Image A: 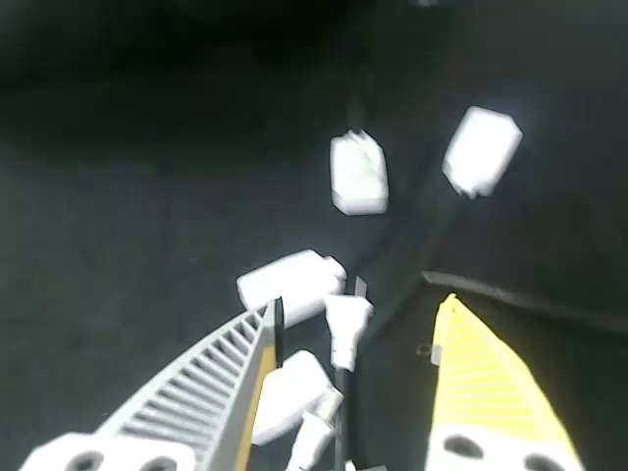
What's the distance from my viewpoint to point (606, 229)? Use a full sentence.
As far as I can tell, point (606, 229) is 9.9 inches from the camera.
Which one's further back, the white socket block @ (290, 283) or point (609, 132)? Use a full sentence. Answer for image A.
Looking at the white socket block @ (290, 283) and point (609, 132), the one further back is point (609, 132).
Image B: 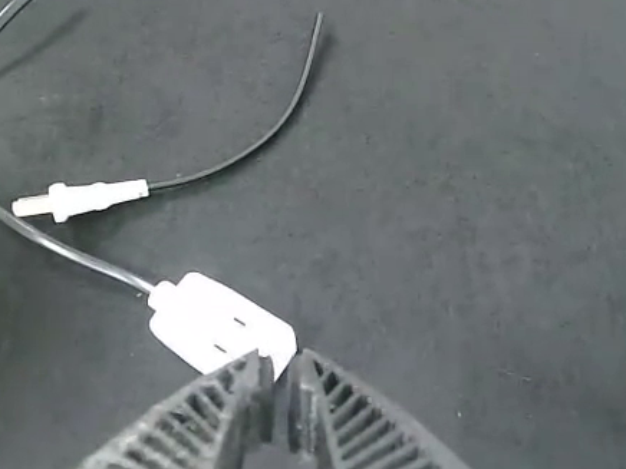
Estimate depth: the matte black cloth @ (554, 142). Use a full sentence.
Measured from the camera, the matte black cloth @ (554, 142) is 10.9 inches away.
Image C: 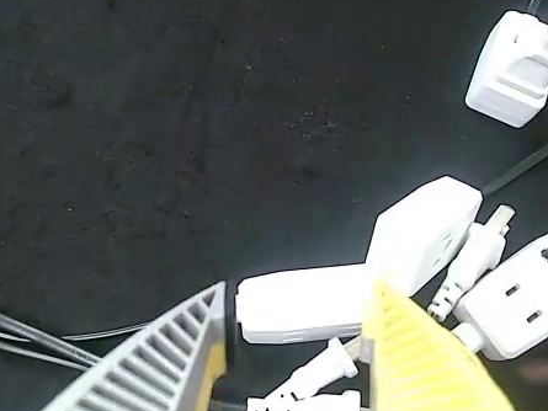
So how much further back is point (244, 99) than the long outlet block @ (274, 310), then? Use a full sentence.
The front-to-back separation from the long outlet block @ (274, 310) back to point (244, 99) is 2.4 inches.
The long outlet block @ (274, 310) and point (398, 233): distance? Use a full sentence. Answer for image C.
From the long outlet block @ (274, 310) to point (398, 233) it is 2.0 inches.
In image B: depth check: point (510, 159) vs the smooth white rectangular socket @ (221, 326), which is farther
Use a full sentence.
Comparing how far point (510, 159) and the smooth white rectangular socket @ (221, 326) are from the camera, the farther is point (510, 159).
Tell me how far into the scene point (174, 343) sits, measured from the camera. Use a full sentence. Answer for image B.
The distance between the lens and point (174, 343) is 9.3 inches.
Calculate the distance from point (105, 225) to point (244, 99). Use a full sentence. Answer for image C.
Point (105, 225) and point (244, 99) are 3.3 inches apart.
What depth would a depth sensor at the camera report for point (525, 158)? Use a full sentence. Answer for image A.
The photo places point (525, 158) at a depth of 11.0 inches.
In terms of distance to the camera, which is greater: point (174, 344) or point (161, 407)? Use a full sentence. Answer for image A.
Between point (174, 344) and point (161, 407), the one lying at greater depth is point (174, 344).
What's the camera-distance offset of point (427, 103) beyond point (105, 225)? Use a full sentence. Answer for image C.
Point (427, 103) sits deeper in the scene than point (105, 225), by 1.6 inches.
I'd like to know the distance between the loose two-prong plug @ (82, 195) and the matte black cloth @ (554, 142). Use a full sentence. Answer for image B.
As the crow flies, the loose two-prong plug @ (82, 195) to the matte black cloth @ (554, 142) is 7.7 inches.
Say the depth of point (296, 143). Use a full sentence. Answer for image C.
Point (296, 143) sits 9.7 inches from the camera.
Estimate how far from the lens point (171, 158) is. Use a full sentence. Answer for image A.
The camera depth at point (171, 158) is 12.4 inches.
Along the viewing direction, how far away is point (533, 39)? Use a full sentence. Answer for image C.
Measured from the camera, point (533, 39) is 9.7 inches away.
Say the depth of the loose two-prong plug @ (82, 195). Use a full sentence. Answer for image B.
The depth of the loose two-prong plug @ (82, 195) is 10.3 inches.
